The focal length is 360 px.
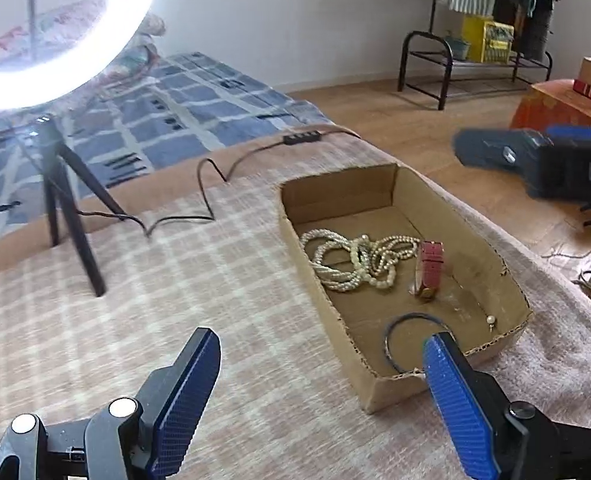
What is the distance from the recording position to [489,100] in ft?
6.38

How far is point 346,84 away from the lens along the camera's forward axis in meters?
1.95

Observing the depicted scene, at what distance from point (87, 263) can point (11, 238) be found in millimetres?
214

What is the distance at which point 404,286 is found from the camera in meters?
0.36

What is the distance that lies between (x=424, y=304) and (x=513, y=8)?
245.6 centimetres

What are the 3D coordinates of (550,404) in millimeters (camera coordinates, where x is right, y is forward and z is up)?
(230, 247, -151)

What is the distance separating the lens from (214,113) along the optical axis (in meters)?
0.79

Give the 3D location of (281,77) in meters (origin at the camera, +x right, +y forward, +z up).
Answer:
(-0.079, 1.757, 0.843)

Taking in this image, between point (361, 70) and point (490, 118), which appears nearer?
point (490, 118)

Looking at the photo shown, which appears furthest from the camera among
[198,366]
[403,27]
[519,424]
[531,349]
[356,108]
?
[403,27]

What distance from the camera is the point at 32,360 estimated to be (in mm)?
290

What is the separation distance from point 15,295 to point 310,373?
371 mm

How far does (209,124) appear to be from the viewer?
73.6 centimetres

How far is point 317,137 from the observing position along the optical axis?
2.079 ft

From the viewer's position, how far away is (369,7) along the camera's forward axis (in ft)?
5.64

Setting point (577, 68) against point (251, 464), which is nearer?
point (251, 464)

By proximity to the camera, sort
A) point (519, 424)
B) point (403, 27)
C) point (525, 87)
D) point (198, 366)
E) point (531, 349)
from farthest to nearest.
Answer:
point (525, 87)
point (403, 27)
point (531, 349)
point (198, 366)
point (519, 424)

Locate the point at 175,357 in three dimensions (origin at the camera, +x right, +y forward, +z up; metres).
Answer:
(-0.111, 0.309, -0.107)

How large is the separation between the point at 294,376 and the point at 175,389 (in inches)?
8.94

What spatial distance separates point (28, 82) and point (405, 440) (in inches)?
18.08

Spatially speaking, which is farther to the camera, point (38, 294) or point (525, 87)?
point (525, 87)

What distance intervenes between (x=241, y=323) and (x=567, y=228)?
1158 mm

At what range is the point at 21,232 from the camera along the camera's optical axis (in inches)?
17.41
